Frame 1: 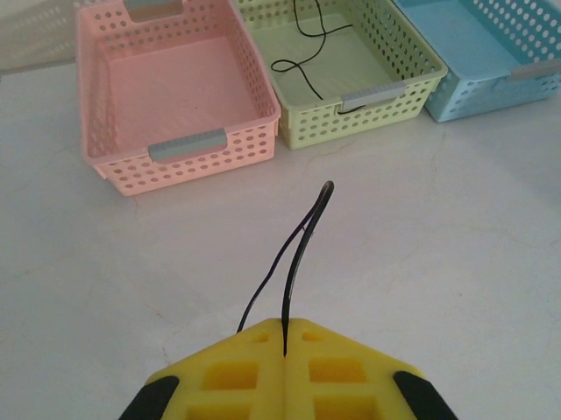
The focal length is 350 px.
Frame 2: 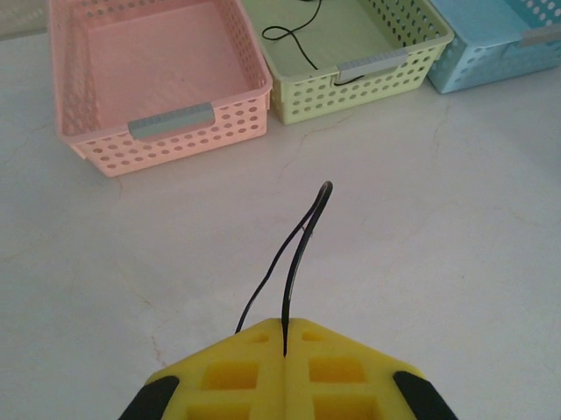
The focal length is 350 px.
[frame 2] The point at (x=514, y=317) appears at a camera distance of 0.322 metres.
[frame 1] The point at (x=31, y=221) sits 0.398 metres from the camera.
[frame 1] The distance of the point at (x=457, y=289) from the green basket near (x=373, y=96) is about 0.228 metres.
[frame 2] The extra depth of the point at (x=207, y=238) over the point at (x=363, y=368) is 0.290 metres.
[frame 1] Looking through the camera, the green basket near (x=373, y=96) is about 0.390 metres away.
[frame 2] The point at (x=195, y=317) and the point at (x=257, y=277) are 0.069 metres apart.
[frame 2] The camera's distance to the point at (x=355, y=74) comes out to 0.361 metres.
